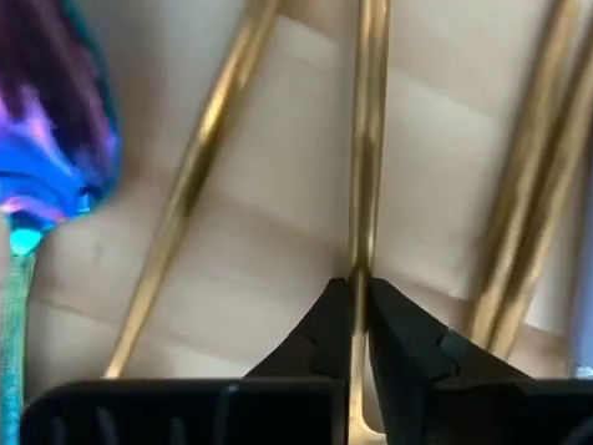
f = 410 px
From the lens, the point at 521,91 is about 8.7 centimetres away.
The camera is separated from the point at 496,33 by 8.3 centimetres.
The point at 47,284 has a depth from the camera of 11.1 centimetres.
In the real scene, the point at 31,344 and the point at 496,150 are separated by 13.5 centimetres, point to point.
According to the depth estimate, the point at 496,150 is 9.2 centimetres from the camera.
